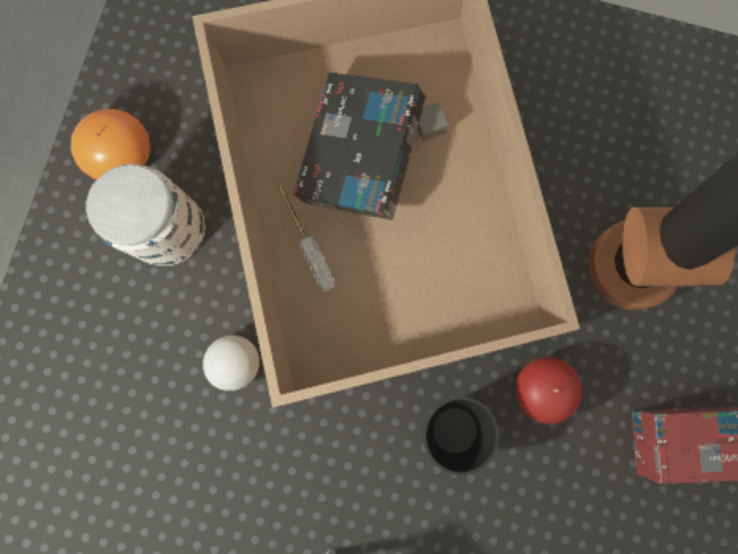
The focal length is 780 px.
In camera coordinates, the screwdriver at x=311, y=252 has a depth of 0.864 m.
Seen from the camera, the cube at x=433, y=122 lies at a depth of 0.865 m.
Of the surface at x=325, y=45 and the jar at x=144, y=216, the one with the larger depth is the surface at x=325, y=45.
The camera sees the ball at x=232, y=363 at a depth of 0.816 m.
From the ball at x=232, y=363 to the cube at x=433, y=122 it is 0.337 m.
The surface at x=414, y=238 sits 0.880 m from the camera.
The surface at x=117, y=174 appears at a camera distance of 0.761 m.
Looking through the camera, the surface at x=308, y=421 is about 0.863 m away.
